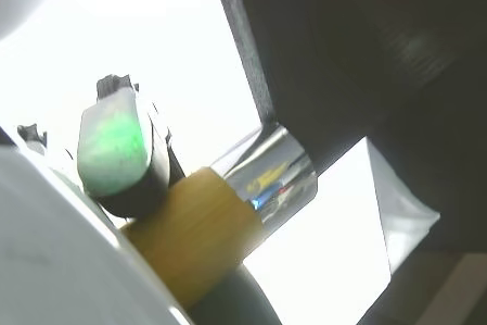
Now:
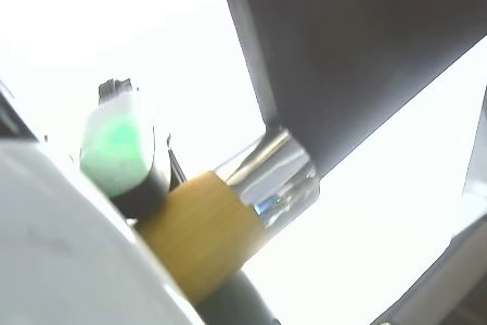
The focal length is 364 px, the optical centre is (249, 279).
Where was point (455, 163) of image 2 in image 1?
[361, 204]
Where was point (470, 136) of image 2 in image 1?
[368, 178]
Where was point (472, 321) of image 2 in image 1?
out of view
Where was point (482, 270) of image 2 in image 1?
[473, 300]
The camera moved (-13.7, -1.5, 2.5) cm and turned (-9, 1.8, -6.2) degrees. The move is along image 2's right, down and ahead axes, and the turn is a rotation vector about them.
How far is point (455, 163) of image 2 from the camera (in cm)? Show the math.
Match in image 1: (361, 204)
Lens distortion: too large to triangulate
Estimated depth ≈ 55.1 cm
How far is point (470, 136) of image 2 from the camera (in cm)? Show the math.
Match in image 1: (368, 178)
Lens distortion: too large to triangulate
Estimated depth ≈ 52.7 cm
